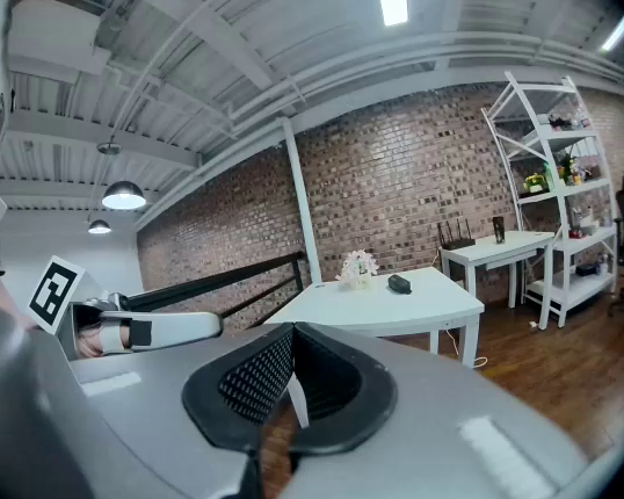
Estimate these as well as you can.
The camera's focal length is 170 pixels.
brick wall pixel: (406, 176)
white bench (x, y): (385, 306)
